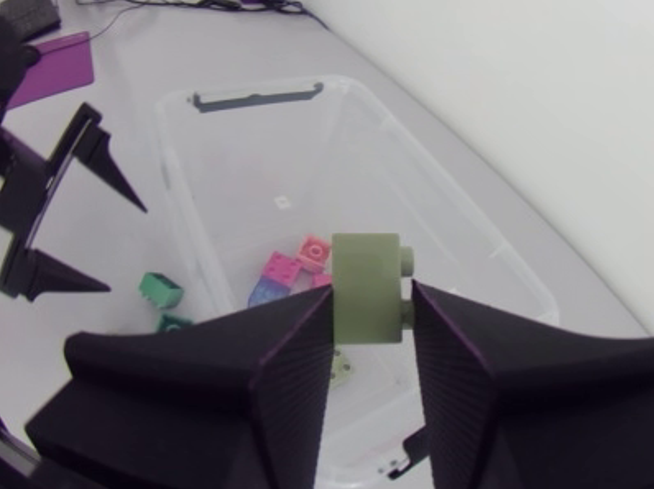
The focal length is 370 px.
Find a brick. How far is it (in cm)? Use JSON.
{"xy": [367, 287], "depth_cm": 9.6}
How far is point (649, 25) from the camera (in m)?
0.375
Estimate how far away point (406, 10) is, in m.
0.680
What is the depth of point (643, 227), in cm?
46.9
